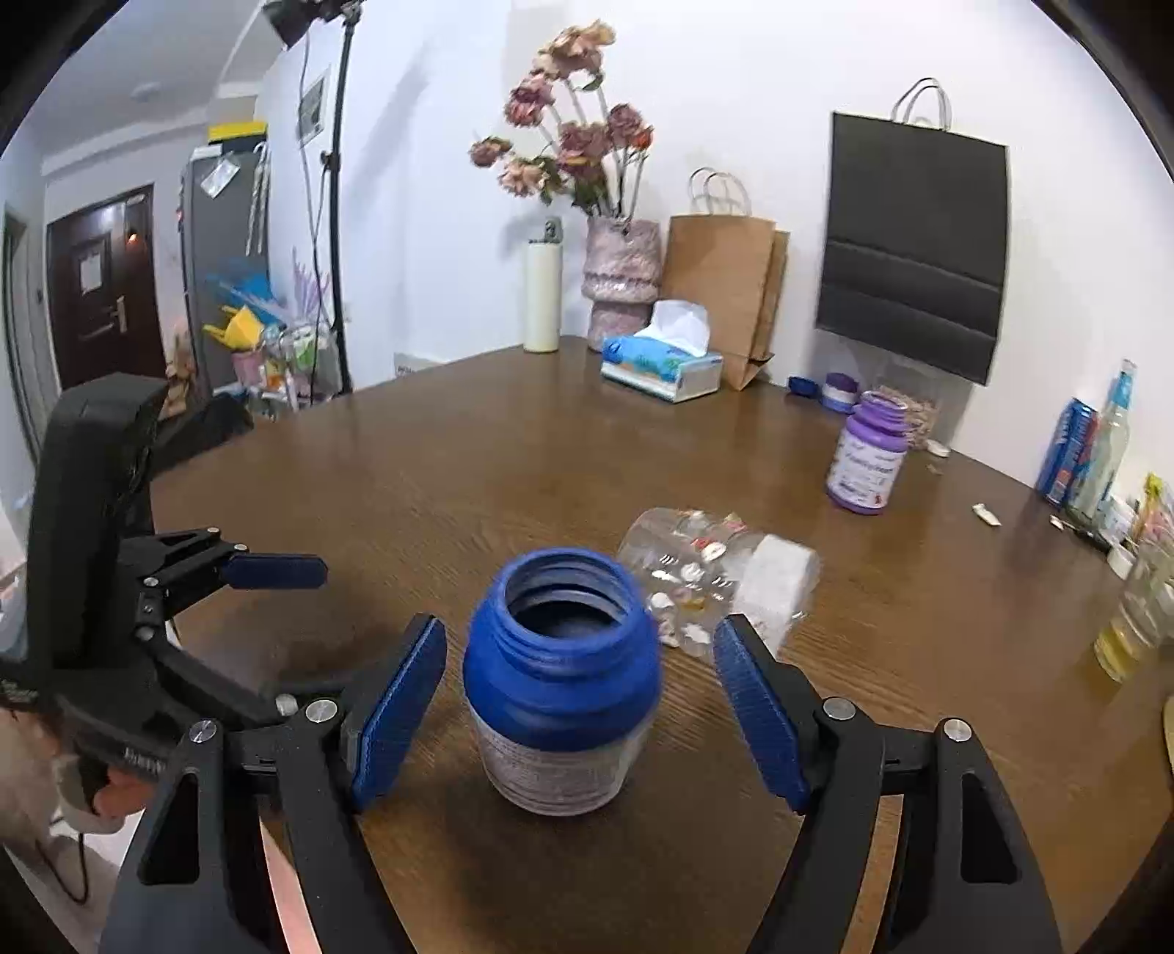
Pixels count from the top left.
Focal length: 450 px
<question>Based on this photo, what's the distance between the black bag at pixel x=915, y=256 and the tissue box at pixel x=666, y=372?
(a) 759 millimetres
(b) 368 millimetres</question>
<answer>b</answer>
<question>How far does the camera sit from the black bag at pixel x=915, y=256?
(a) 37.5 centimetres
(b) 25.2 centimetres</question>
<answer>a</answer>
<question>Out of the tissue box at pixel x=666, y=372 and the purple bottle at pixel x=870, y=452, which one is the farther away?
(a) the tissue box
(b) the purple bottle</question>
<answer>a</answer>
